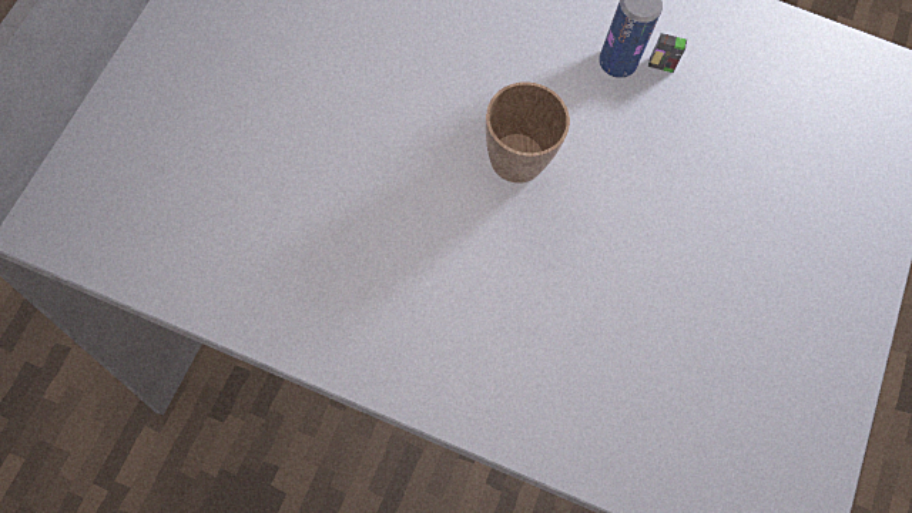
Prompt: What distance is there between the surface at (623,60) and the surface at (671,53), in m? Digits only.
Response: 0.068

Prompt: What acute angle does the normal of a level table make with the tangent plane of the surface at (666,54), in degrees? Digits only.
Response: 0

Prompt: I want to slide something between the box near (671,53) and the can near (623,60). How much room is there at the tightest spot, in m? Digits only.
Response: 0.015

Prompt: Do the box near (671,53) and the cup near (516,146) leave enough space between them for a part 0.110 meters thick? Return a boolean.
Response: True

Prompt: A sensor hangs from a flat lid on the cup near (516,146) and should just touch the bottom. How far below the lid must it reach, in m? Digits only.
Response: 0.098

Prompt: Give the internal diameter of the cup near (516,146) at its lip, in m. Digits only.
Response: 0.092

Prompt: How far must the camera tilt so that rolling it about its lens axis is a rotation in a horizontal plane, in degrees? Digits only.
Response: 22

